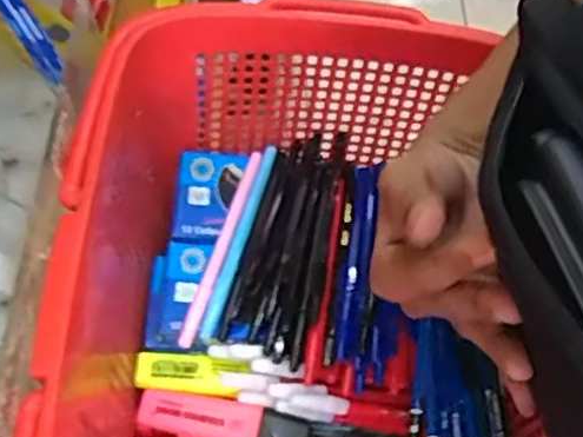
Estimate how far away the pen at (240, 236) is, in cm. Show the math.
Edges: (271, 146), (204, 347)
True size across the line of sight ≈ 14.0 cm
Size in pixels = √((271 − 204)² + (347 − 146)²) = 212 px
Focal length ≈ 740 px
Depth = focal length × true size ÷ size in pixels = 740 × 14.0 ÷ 212 = 48.9 cm
